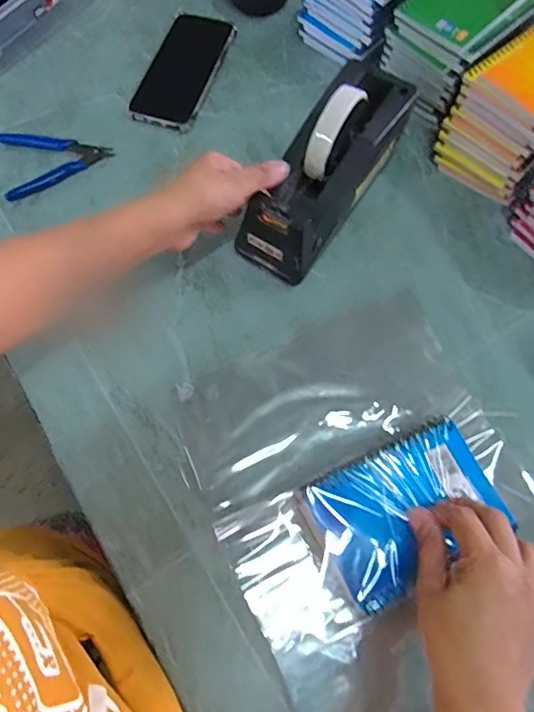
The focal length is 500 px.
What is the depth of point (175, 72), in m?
0.58
